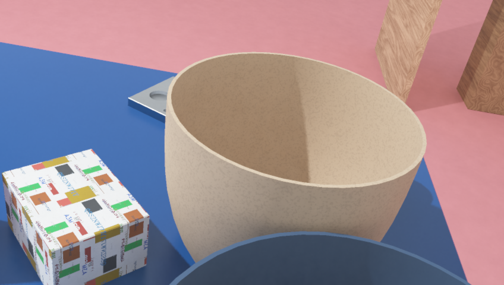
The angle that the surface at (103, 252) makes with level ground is 90 deg.
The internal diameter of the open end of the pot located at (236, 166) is 20.6 centimeters.
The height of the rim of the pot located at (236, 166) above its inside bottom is 14.6 centimeters.
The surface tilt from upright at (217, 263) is 0 deg.
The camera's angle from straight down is 57 deg.
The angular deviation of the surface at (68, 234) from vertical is 90 deg.
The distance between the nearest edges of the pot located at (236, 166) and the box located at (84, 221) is 2.0 centimeters.
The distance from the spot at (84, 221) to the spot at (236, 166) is 14.3 centimeters.
